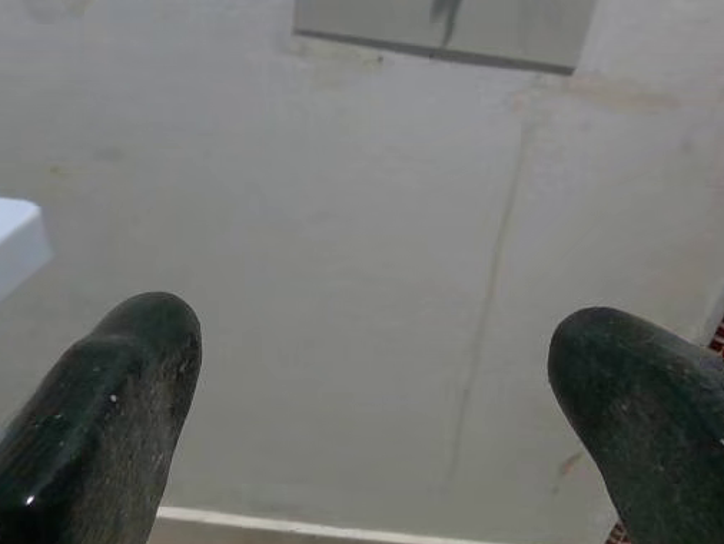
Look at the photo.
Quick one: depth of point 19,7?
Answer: From where the picture was taken, point 19,7 is about 59.7 centimeters away.
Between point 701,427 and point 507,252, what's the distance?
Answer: The distance separating point 701,427 and point 507,252 is roughly 67.6 centimeters.
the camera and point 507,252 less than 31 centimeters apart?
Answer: No.
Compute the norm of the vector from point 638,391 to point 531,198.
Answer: Between point 638,391 and point 531,198, the distance is 64.4 centimeters.
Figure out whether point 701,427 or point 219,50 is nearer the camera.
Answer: Of point 219,50 and point 701,427, the one in front from the camera's view is point 701,427.
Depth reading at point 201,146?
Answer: The distance between the lens and point 201,146 is 66.3 centimeters.
